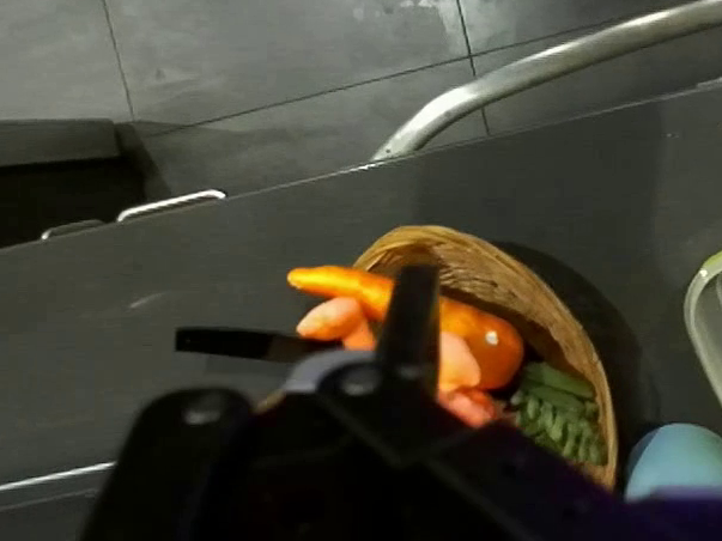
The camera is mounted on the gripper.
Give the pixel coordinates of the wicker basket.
(531, 305)
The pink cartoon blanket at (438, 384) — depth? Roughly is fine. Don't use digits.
No pink cartoon blanket visible
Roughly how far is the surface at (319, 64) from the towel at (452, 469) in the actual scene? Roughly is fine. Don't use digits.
Can't see any towel
